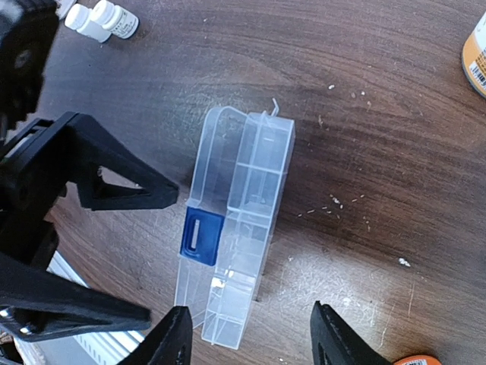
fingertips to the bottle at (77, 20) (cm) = 32.5
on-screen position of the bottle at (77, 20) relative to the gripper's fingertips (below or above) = above
